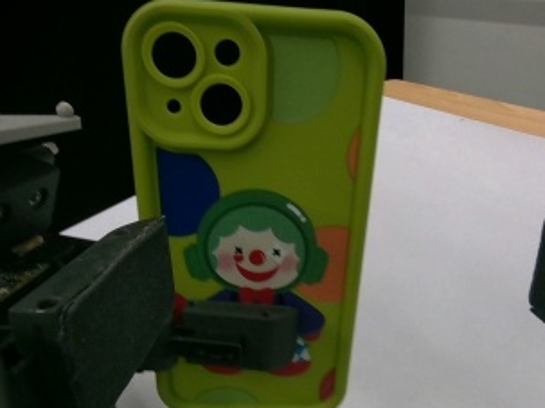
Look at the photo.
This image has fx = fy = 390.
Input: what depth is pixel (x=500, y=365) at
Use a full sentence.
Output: The estimated depth of pixel (x=500, y=365) from the camera is 213 millimetres.
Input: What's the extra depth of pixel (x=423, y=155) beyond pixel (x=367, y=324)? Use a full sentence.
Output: The extra depth of pixel (x=423, y=155) over pixel (x=367, y=324) is 140 millimetres.
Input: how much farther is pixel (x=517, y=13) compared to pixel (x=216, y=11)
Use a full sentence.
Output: Taking pixel (x=216, y=11) as the reference, pixel (x=517, y=13) is farther away by 1116 millimetres.
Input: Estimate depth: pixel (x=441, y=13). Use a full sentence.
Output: The photo places pixel (x=441, y=13) at a depth of 1438 millimetres.
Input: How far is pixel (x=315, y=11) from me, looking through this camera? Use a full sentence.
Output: Pixel (x=315, y=11) is at a depth of 109 millimetres.
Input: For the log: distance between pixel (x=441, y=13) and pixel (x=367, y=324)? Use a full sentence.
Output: The distance separating pixel (x=441, y=13) and pixel (x=367, y=324) is roughly 1550 millimetres.
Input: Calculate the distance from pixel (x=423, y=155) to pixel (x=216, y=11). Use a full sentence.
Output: The straight-line distance between pixel (x=423, y=155) and pixel (x=216, y=11) is 338 millimetres.
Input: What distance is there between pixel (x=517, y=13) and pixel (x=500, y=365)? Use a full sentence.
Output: The Euclidean distance from pixel (x=517, y=13) to pixel (x=500, y=365) measures 1426 millimetres.
